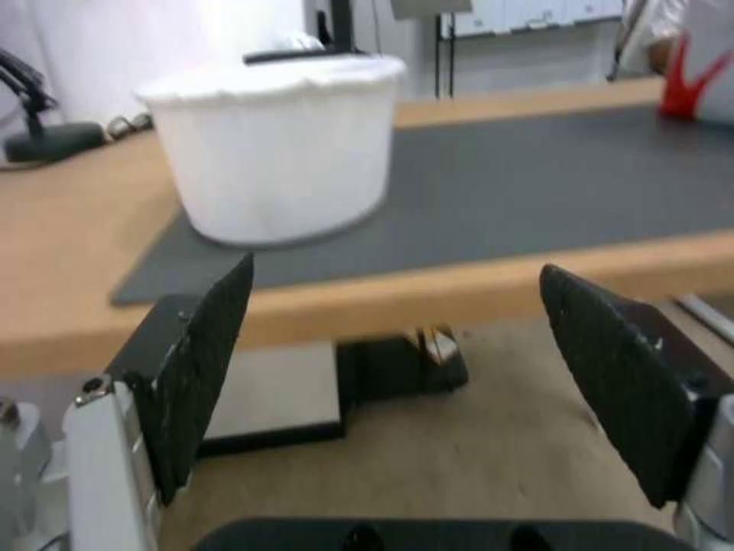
| point [0, 309] depth value | 26.6 cm |
| depth reading for the bowl at [276, 146] | 26.2 cm |
| point [440, 350] depth estimate | 135.7 cm |
| depth to point [452, 363] | 134.0 cm |
| 3D distance between point [0, 309] and the bowl at [276, 146] | 21.9 cm |
| farther-by point [619, 135] vs point [513, 189] | 12.0 cm |
| sensor-to-point [411, 503] distance | 103.2 cm |
